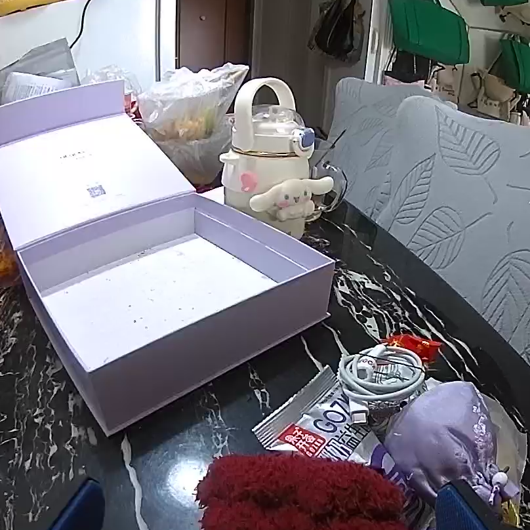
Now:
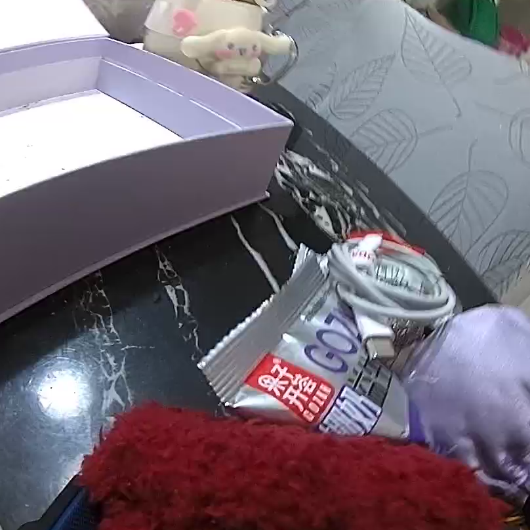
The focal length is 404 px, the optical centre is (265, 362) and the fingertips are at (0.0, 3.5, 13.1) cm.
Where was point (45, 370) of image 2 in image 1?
[178, 442]
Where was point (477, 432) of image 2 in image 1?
[423, 463]
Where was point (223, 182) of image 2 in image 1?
[291, 313]
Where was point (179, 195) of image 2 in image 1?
[265, 326]
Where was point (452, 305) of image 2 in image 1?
[416, 386]
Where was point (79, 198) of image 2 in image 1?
[202, 337]
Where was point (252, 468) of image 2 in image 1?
[263, 468]
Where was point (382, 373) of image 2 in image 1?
[359, 432]
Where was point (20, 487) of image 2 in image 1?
[161, 506]
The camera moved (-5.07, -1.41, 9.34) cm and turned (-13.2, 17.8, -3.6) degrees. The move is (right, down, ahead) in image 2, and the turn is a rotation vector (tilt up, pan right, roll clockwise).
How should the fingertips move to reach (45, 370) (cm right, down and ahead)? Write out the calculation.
Match in image 1: (178, 442)
Lens distortion: too large to triangulate
Estimated depth ≈ 14.2 cm
Right of the camera ≈ -8.7 cm
Down from the camera ≈ 0.3 cm
Offset = (right, down, depth) − fingertips = (-8.7, 0.3, 14.2) − (0.0, 3.5, 13.1) = (-8.7, -3.2, 1.1) cm
Between the fingers? no
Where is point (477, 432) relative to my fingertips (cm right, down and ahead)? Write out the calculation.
Match in image 1: (423, 463)
Lens distortion: significant, but it mostly cancels in the depth
Corrected for the turn = (423, 463) rotated by (13.2, -17.8, 3.6) degrees = (284, 369)
Disparity in x = 284 − 477 = -193 px
Pixels from centre = 284 − 265 = 19 px
Depth = (focal length × move right − pixels from centre × move ahead) / disparity = (404 × (-5.07) − 19 × 9.34) / (-193) = (-2048.28 − 177.46) / (-193) = -2225.74 / (-193) = 11.5 cm
Right of the camera ≈ 6.8 cm
Down from the camera ≈ 2.3 cm
Offset = (right, down, depth) − fingertips = (6.8, 2.3, 11.5) − (0.0, 3.5, 13.1) = (6.8, -1.2, -1.6) cm
Between the fingers? no
